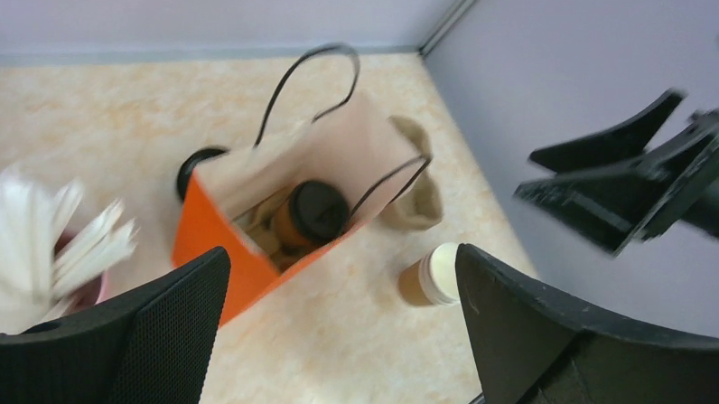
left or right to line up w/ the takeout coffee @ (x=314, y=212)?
Left.

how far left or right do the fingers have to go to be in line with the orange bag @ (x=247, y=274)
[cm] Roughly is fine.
Left: 8 centimetres.

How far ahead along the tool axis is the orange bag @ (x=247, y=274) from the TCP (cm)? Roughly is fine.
About 9 centimetres.

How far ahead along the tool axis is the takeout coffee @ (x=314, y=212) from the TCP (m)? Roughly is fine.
About 0.24 metres.

